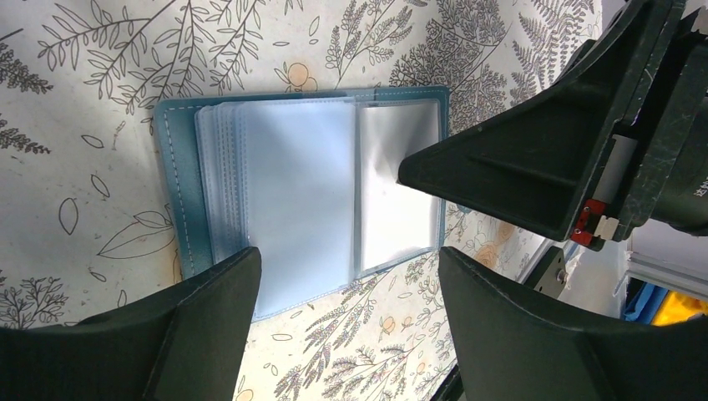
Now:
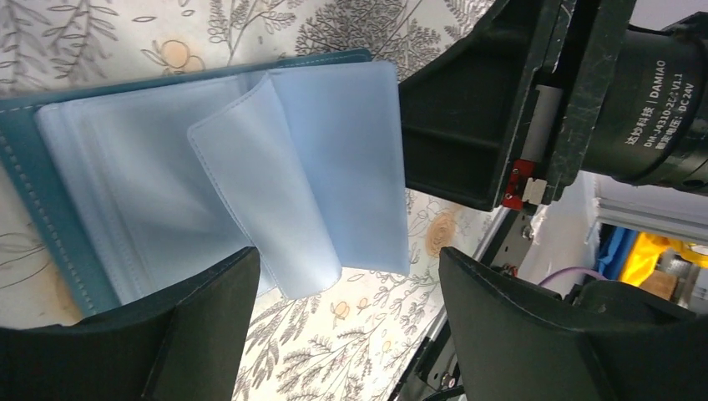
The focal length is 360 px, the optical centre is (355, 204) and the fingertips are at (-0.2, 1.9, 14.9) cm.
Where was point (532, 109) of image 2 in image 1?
[607, 155]
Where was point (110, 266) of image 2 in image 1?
[217, 250]
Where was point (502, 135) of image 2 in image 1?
[579, 175]
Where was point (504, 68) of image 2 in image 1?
[582, 117]
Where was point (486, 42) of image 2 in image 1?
[571, 93]
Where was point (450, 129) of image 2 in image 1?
[530, 167]
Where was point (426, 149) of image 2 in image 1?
[502, 181]
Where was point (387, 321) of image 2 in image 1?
[425, 343]
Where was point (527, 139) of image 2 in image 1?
[600, 182]
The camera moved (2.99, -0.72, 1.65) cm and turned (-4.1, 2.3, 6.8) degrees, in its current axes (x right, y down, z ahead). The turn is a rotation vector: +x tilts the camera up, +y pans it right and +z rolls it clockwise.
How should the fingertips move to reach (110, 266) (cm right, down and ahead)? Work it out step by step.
In image 1: (217, 250)
Lens distortion: small
Without the rotation = (217, 250) rotated by (4.1, -2.3, -6.8) degrees = (206, 242)
Disparity in x = 206 - 110 = 96 px
Pixels from centre = 206 - 355 = -149 px
Depth = (focal length × move right - pixels from centre × move ahead) / disparity = (360 × 2.99 - (-149) × 1.65) / 96 = (1076.4 - (-245.85)) / 96 = 1322.25 / 96 = 13.8 cm
Right of the camera = (x - centre x) × depth / focal length = (110 - 355) × 13.8 / 360 = -9.4 cm
Down from the camera = (y - centre y) × depth / focal length = (266 - 204) × 13.8 / 360 = 2.4 cm
From the fingertips = (right, down, depth) - fingertips = (-9.4, 2.4, 13.8) - (-0.2, 1.9, 14.9) = (-9.2, 0.5, -1.1) cm
Between the fingers? no
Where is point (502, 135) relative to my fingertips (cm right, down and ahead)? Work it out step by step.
In image 1: (579, 175)
Lens distortion: small
Without the rotation = (579, 175) rotated by (4.1, -2.3, -6.8) degrees = (555, 125)
Disparity in x = 555 - 502 = 53 px
Pixels from centre = 555 - 355 = 200 px
Depth = (focal length × move right - pixels from centre × move ahead) / disparity = (360 × 2.99 - 200 × 1.65) / 53 = (1076.4 - 330) / 53 = 746.4 / 53 = 14.1 cm
Right of the camera = (x - centre x) × depth / focal length = (502 - 355) × 14.1 / 360 = 5.8 cm
Down from the camera = (y - centre y) × depth / focal length = (135 - 204) × 14.1 / 360 = -2.7 cm
From the fingertips = (right, down, depth) - fingertips = (5.8, -2.7, 14.1) - (-0.2, 1.9, 14.9) = (6.0, -4.6, -0.8) cm
Between the fingers? no
